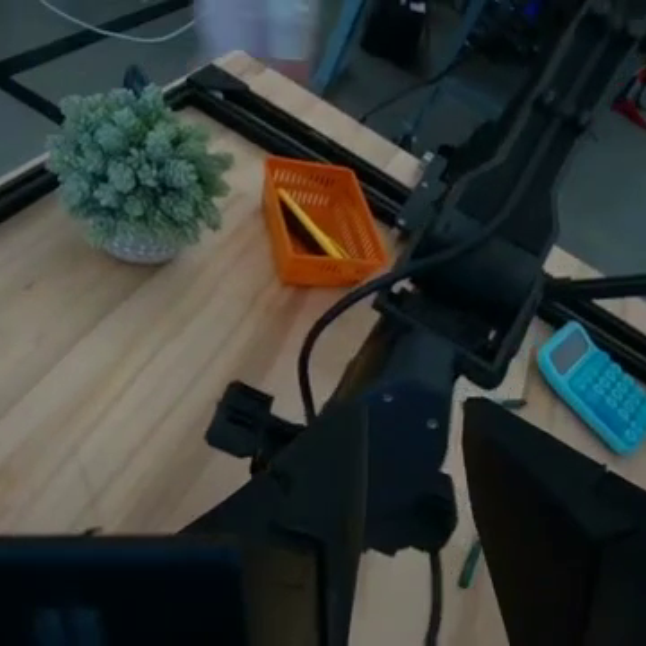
Would getting the orange bin near [320, 185] to the small green potted plant involve moving it closer to the camera or farther from the camera?
Answer:
Closer
Would the small green potted plant turn out narrow enough for fingers spreading to 20 cm?
Answer:
Yes
Which direction, right or left, gets the small green potted plant over to the orange bin near [320, 185]?
Answer:
Right
